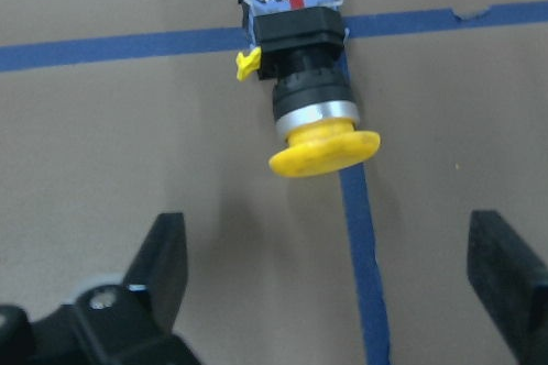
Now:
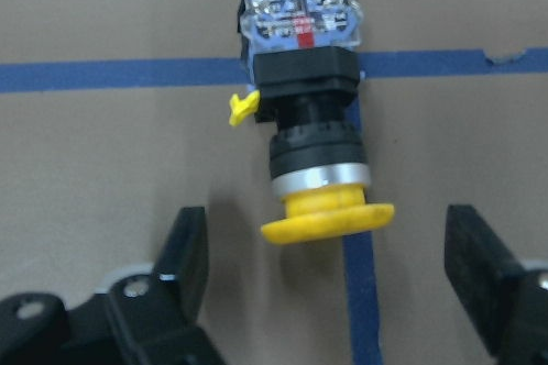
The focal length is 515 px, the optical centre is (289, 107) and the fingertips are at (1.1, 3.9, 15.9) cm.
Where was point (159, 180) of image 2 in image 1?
[177, 136]
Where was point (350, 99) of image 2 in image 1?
[338, 53]
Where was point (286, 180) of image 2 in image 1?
[288, 118]
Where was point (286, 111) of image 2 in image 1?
[284, 64]
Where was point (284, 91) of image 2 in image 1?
[281, 46]
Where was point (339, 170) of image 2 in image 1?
[331, 107]
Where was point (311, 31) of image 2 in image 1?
out of view
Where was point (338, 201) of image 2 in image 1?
[331, 131]
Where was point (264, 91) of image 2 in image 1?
[264, 47]
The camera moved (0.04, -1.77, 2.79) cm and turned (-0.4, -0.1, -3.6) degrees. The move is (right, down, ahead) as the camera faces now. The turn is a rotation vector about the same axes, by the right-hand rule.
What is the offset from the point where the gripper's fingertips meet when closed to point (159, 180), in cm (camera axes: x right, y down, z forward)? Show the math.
Same point in image 1: (177, 136)
Lens distortion: small
Corrected for the turn = (177, 136) rotated by (0.4, 0.1, 3.6) degrees = (176, 125)
Parallax in y = 125 − 180 = -55 px
Pixels from centre = 125 − 107 = 18 px
Depth = (focal length × move down − pixels from centre × move ahead) / parallax = (515 × (-1.77) − 18 × 2.79) / (-55) = (-911.55 − 50.22) / (-55) = -961.77 / (-55) = 17.5 cm
Right of the camera = (x − centre x) × depth / focal length = (159 − 289) × 17.5 / 515 = -4.4 cm
Down from the camera = (y − centre y) × depth / focal length = (180 − 107) × 17.5 / 515 = 2.5 cm
From the fingertips = (right, down, depth) − fingertips = (-4.4, 2.5, 17.5) − (1.1, 3.9, 15.9) = (-5.5, -1.4, 1.6) cm
Would the fingertips close on that exact spot? no
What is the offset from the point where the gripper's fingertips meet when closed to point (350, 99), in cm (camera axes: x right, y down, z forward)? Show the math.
Same point in image 1: (338, 53)
Lens distortion: small
Corrected for the turn = (338, 53) rotated by (0.4, 0.1, 3.6) degrees = (342, 53)
Parallax in y = 53 − 99 = -46 px
Pixels from centre = 53 − 107 = -54 px
Depth = (focal length × move down − pixels from centre × move ahead) / parallax = (515 × (-1.77) − (-54) × 2.79) / (-46) = (-911.55 − (-150.66)) / (-46) = -760.89 / (-46) = 16.5 cm
Right of the camera = (x − centre x) × depth / focal length = (350 − 289) × 16.5 / 515 = 2.0 cm
Down from the camera = (y − centre y) × depth / focal length = (99 − 107) × 16.5 / 515 = -0.3 cm
From the fingertips = (right, down, depth) − fingertips = (2.0, -0.3, 16.5) − (1.1, 3.9, 15.9) = (0.9, -4.2, 0.6) cm
Would the fingertips close on that exact spot? no
